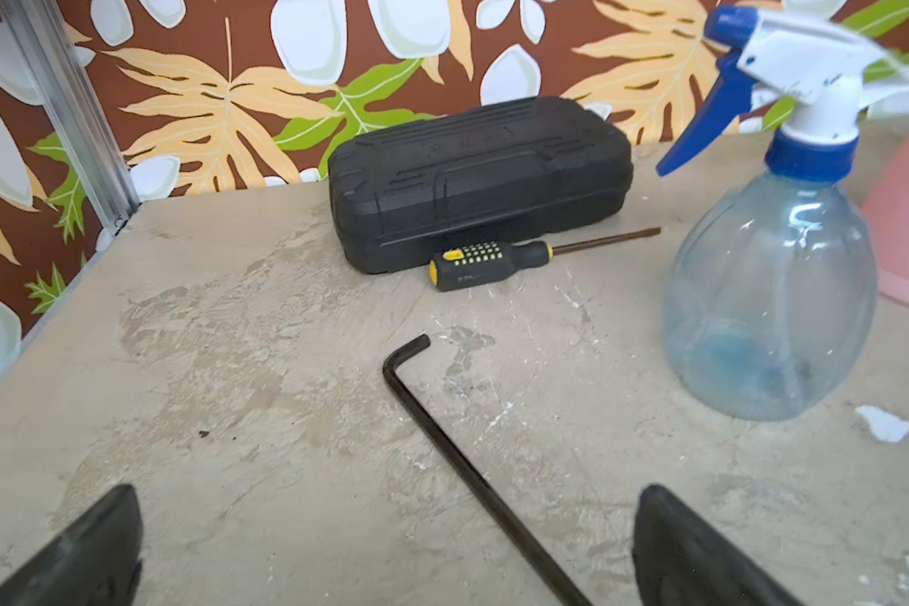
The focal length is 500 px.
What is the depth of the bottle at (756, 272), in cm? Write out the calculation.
Actual size ≈ 18.3 cm
Edge pixels: (715, 408), (831, 24)
Size in pixels = √((831 − 715)² + (408 − 24)²) = 401 px
Distance from the camera = focal length × actual size / size in pixels = 500 × 18.3 / 401 = 22.8 cm
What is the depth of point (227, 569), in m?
0.244
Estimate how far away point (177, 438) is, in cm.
30.8
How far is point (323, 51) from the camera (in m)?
0.525
